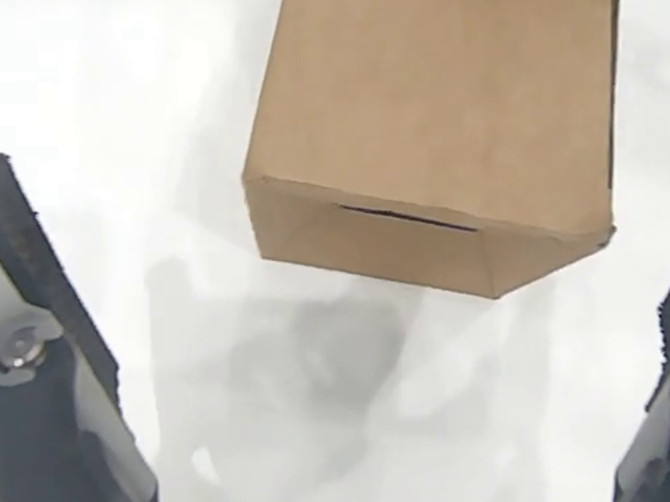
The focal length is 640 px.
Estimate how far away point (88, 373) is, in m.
0.085
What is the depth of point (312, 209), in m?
0.151
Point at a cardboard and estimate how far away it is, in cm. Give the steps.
Location: (429, 136)
Endpoints: (274, 35), (613, 94)
Size in pixels = √((613 - 274)² + (94 - 35)²) = 344 px
Actual size ≈ 8.0 cm
Depth = focal length · actual size / size in pixels = 640 · 8.0 / 344 = 14.9 cm
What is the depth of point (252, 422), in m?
0.188
